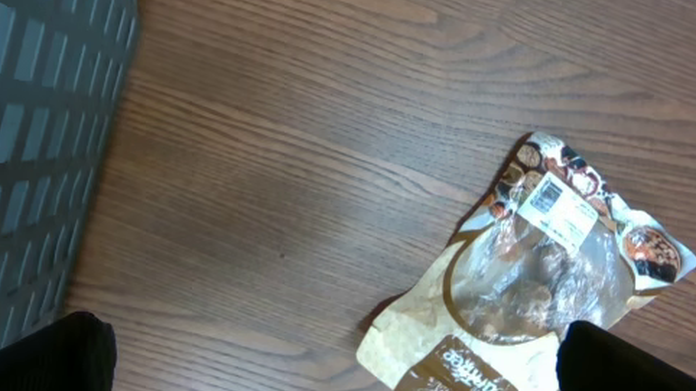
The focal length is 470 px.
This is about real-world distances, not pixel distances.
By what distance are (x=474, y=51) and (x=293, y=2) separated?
147 mm

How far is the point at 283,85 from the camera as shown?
0.361 metres

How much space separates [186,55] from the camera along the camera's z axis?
35.4 centimetres

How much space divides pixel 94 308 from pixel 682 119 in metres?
0.498

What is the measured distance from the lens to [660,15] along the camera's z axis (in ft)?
1.236

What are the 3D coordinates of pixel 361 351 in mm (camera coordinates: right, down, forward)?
(10, 121, 372)

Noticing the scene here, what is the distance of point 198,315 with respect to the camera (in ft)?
1.228

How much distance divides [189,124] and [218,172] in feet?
0.142

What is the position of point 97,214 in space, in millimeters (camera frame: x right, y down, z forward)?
(-196, 15, 361)

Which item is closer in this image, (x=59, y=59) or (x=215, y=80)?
(x=59, y=59)

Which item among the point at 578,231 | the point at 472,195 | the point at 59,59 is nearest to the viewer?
the point at 59,59

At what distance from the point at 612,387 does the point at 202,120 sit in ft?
1.090

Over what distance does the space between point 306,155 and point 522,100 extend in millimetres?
177

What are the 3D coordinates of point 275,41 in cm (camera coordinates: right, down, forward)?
(-5.7, -12.0, 35.8)

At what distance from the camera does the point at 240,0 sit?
353 mm

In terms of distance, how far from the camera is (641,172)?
388 millimetres

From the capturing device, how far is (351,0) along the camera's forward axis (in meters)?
0.359

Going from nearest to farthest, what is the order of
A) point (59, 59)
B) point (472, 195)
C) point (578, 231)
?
point (59, 59), point (578, 231), point (472, 195)

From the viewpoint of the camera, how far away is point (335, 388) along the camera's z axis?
38.8cm

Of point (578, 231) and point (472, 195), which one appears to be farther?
point (472, 195)

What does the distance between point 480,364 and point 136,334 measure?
267 mm

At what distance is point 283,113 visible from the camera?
36.3cm
